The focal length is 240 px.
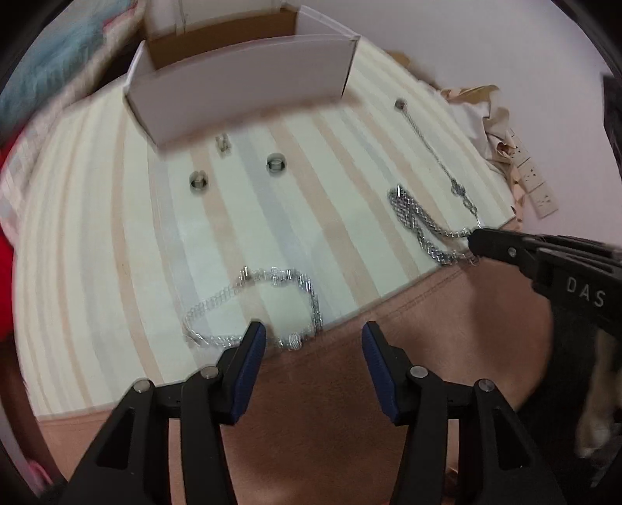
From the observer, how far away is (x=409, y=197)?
0.166 metres

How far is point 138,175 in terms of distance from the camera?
152 mm

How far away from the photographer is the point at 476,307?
148 millimetres

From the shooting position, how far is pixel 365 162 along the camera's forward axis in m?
0.172

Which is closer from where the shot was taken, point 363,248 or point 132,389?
point 132,389

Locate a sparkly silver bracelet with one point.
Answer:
(272,307)

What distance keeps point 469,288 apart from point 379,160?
123mm

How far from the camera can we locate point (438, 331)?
0.460 feet

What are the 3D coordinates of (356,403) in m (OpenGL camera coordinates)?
(0.026, -0.083, -0.124)

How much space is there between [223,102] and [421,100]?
22.4cm

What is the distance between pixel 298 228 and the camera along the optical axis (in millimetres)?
151

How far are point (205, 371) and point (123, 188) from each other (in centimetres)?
17.7

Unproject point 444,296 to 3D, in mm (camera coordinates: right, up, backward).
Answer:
(92, -23, -148)

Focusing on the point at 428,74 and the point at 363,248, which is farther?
the point at 428,74

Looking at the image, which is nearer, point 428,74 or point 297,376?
point 297,376

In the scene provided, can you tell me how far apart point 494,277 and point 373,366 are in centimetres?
14.3

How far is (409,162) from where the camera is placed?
0.179 metres

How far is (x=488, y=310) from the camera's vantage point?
148 mm
